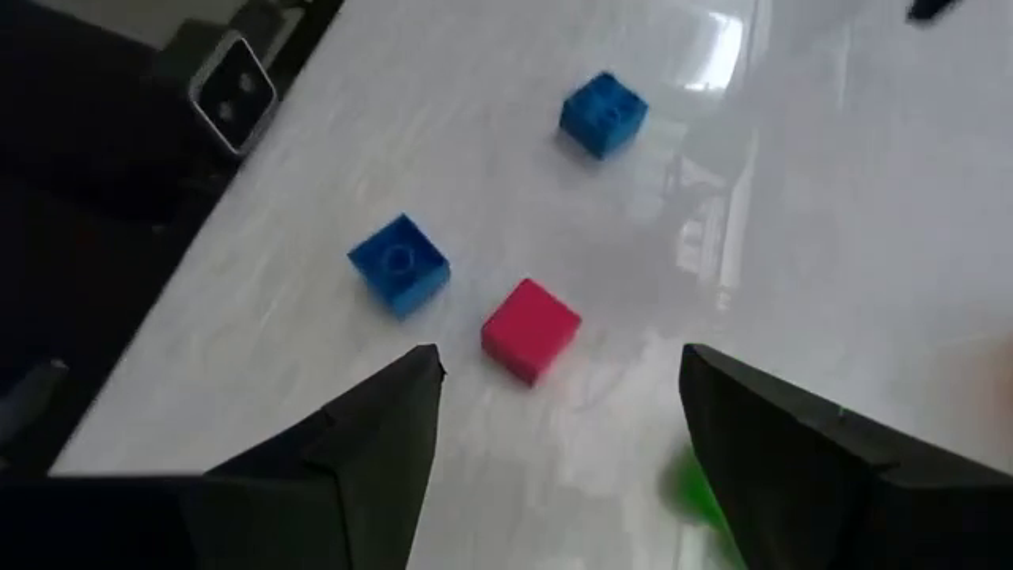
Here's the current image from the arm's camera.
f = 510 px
Operator: For an observer opposite the camera and looking at it, does the blue block near column 603, row 113 appear to the left of the blue cube near column 402, row 266?
Robot: yes
Operator: Copying the photo's arrangement of the blue cube near column 402, row 266 and the blue block near column 603, row 113 onto a shelf, which side would the blue block near column 603, row 113 occupy, left or right?
Robot: right
